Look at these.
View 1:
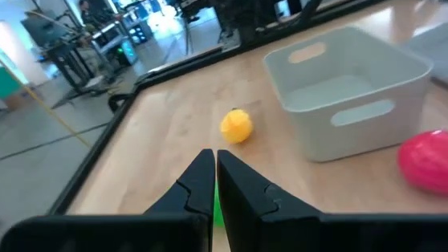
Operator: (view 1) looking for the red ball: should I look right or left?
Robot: right
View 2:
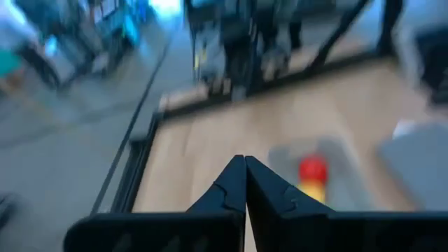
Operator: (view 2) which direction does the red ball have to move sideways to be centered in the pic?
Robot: left
